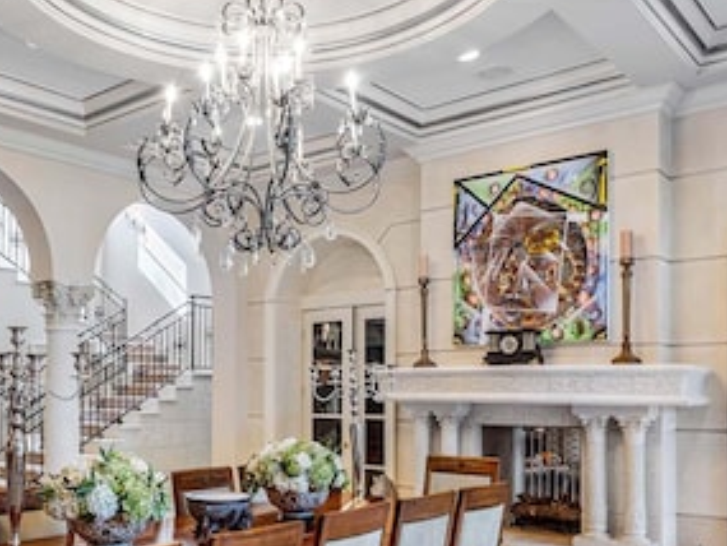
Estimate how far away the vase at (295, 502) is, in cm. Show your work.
Opposite edges: (266, 492), (331, 495)
Real span ≈ 28.4 cm
Span in the image = √((331 − 266)² + (495 − 492)²) = 65 px
Focal length ≈ 810 px
Depth = focal length × real span ÷ span in the image = 810 × 28.4 ÷ 65 = 353.9 cm
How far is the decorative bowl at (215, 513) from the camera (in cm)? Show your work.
Opposite edges: (186, 507), (252, 507)
Real span ≈ 27.9 cm
Span in the image = 252 − 186 = 66 px
Depth = focal length × real span ÷ span in the image = 810 × 27.9 ÷ 66 = 342.4 cm
